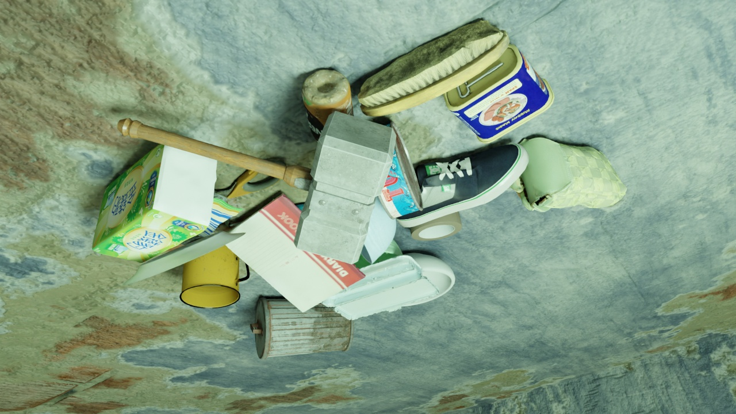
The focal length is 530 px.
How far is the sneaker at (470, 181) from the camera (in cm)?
82.3
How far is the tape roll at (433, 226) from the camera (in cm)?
96.3
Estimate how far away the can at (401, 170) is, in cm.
73.5
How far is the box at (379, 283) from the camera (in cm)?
100.3
